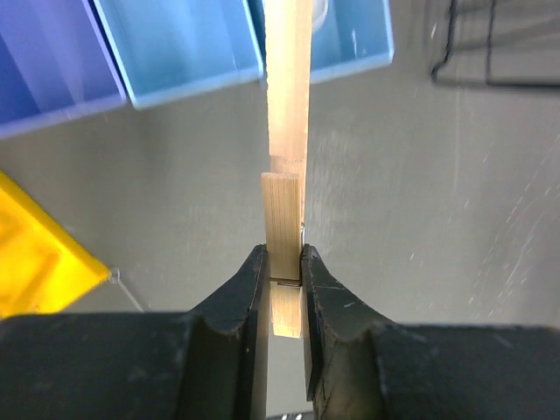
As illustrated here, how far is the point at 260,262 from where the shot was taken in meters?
0.12

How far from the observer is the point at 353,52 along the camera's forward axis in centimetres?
24.8

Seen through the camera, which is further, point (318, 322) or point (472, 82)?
point (472, 82)

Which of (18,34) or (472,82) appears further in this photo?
(472,82)

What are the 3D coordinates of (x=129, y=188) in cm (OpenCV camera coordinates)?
(-11.9, -1.7, 26.2)

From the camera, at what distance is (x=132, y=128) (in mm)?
250

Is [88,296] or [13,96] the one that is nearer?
[13,96]

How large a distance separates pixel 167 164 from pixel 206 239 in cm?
7.0

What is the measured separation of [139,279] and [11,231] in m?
0.10

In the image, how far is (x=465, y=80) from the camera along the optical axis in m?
0.31

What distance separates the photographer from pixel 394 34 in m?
0.28

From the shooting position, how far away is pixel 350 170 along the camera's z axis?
1.000ft

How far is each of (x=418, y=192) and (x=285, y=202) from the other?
24.6 cm

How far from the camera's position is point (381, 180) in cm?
31.6

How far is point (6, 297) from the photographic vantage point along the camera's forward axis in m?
0.24

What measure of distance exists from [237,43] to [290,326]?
178 millimetres

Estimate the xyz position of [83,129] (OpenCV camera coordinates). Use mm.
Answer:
(-143, -58, 242)
